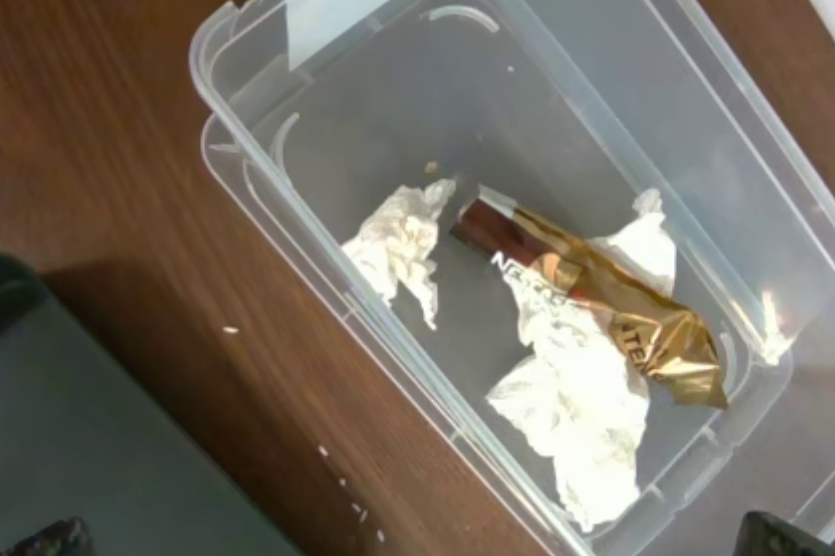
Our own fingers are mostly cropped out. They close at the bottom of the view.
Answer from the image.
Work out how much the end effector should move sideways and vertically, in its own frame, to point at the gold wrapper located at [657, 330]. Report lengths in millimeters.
right by 119 mm / down by 76 mm

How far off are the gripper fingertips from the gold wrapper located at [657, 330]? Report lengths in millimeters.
264 mm

